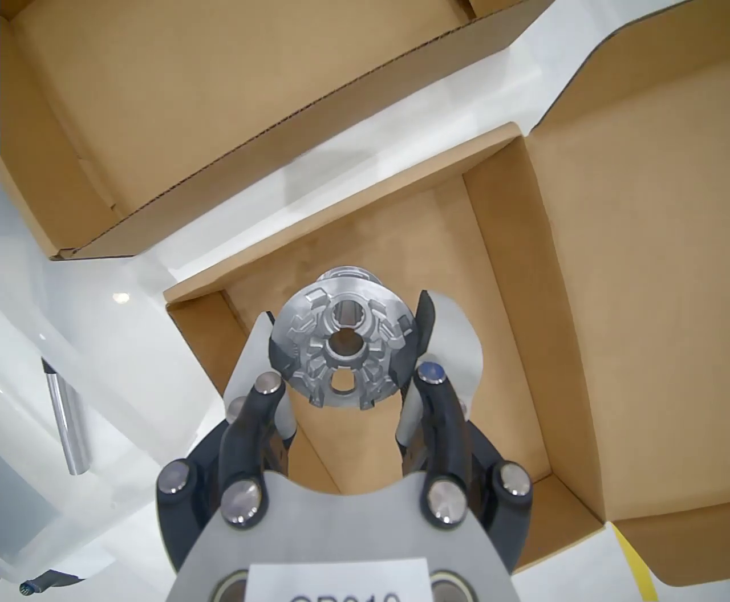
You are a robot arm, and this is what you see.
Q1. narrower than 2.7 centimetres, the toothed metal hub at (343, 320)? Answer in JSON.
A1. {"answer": false}

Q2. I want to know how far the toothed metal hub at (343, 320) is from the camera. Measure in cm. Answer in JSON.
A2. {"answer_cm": 10.7}

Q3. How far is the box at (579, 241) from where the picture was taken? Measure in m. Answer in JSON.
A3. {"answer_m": 0.145}

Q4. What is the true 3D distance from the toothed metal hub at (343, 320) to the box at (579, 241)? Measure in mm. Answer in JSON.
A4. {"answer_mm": 139}

